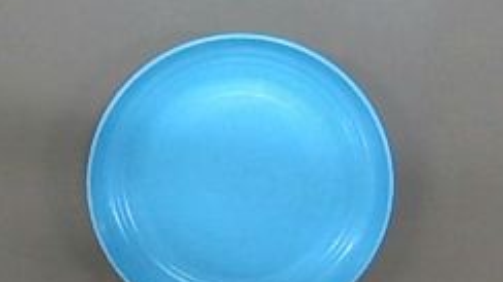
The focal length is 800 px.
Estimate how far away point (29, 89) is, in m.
0.530
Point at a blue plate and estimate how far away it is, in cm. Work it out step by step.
Pixel: (238, 180)
Edge pixels: (87, 183), (392, 183)
Span in pixels = 392 - 87 = 305 px
Physical span ≈ 19.8 cm
Depth = focal length · physical span / span in pixels = 800 · 19.8 / 305 = 51.9 cm
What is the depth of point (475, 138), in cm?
53.6
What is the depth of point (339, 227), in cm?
53.6
